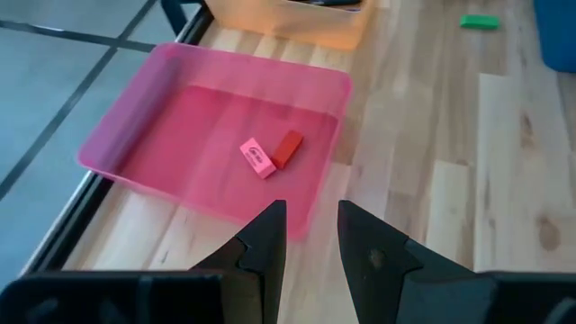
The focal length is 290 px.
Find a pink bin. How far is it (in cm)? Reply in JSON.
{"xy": [207, 98], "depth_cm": 40.8}
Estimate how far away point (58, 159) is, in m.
1.559
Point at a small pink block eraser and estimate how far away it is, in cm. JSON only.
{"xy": [258, 160], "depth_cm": 34.2}
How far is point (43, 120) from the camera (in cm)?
170.9
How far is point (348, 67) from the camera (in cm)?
40.8
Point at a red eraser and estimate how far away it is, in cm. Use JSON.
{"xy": [291, 142], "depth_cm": 34.9}
